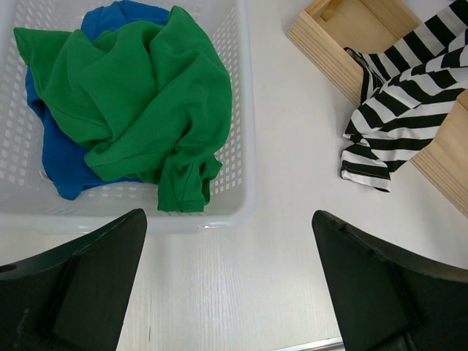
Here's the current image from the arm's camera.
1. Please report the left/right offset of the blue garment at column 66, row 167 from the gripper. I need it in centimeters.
18.7 left
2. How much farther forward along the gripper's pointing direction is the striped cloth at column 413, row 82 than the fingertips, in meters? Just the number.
0.268
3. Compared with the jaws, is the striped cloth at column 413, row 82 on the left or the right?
right
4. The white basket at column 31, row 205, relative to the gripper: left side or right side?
left
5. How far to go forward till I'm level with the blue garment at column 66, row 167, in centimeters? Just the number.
13.0
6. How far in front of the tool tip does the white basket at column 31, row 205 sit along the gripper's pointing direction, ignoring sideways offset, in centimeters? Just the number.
8.5
